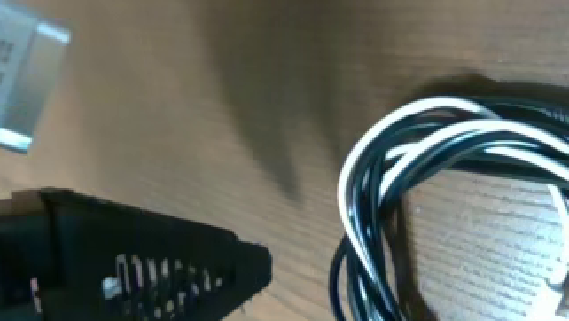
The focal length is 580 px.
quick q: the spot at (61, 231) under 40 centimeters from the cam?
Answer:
yes
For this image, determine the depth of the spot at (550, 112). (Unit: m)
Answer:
0.164 meters
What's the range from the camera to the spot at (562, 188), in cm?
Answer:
16.3 centimeters
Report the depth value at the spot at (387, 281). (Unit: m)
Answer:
0.219 meters
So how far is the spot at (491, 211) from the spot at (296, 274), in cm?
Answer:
11.9 centimeters
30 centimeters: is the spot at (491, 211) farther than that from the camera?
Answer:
no
